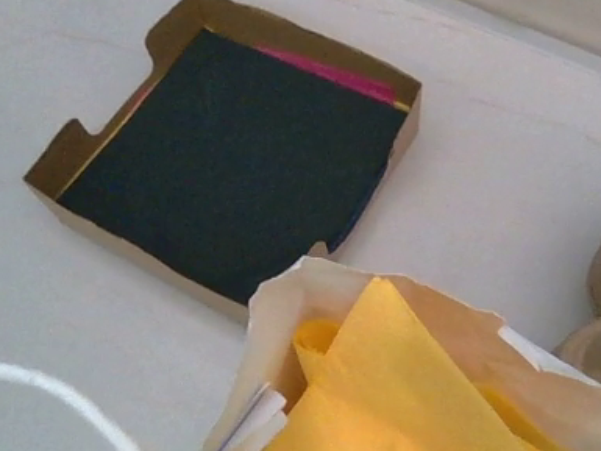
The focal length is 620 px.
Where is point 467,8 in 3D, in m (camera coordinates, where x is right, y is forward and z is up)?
(0.152, 0.560, 0.196)

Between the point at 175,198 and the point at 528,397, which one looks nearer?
the point at 528,397

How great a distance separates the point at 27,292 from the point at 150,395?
0.127 metres

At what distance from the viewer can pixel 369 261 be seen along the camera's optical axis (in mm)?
446

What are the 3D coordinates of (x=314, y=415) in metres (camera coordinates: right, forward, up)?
(0.004, 0.169, -0.054)

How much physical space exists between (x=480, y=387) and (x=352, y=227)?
0.270 metres

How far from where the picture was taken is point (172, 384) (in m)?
0.419

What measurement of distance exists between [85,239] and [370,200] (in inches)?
8.59

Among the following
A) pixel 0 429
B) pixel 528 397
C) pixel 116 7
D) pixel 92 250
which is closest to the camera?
pixel 528 397

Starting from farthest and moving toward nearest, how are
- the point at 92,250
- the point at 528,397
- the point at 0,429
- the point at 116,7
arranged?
the point at 116,7
the point at 92,250
the point at 0,429
the point at 528,397

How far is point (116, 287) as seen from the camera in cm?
45.9

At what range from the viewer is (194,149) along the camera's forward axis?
48.8cm

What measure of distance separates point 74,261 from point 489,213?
0.313m

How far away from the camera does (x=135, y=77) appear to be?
1.809ft

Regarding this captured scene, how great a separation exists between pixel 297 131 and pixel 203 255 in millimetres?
121

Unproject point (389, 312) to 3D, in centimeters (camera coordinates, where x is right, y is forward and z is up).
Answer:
(2.2, 14.9, -2.2)

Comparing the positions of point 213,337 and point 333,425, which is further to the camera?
point 213,337

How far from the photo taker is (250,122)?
493 millimetres

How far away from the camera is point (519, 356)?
14.9cm

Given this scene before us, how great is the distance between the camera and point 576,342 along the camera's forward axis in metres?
0.321

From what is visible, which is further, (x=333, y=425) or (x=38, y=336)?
(x=38, y=336)

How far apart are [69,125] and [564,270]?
1.216 feet

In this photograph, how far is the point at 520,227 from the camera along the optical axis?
1.460ft
